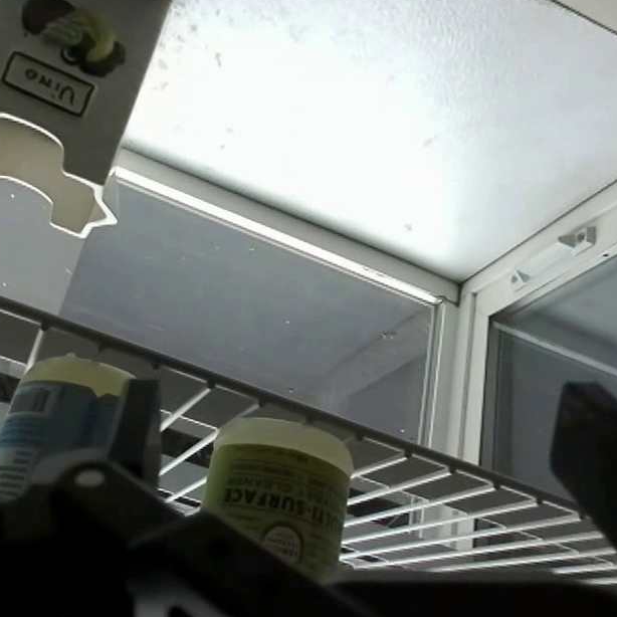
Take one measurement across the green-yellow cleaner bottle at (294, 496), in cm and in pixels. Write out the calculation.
Physical span ≈ 6.4 cm
Opposite edges: (206, 481), (345, 506)
Span in pixels = √((345 − 206)² + (506 − 481)²) = 141 px
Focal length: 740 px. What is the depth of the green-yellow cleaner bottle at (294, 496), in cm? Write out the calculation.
Distance = focal length × physical span ÷ span in pixels = 740 × 6.4 ÷ 141 = 33.6 cm
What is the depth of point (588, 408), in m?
0.146
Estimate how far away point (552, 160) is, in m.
0.614
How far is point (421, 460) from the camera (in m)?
0.355
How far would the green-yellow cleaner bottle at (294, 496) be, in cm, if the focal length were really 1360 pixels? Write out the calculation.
Distance = focal length × physical span ÷ span in pixels = 1360 × 6.4 ÷ 141 = 61.7 cm
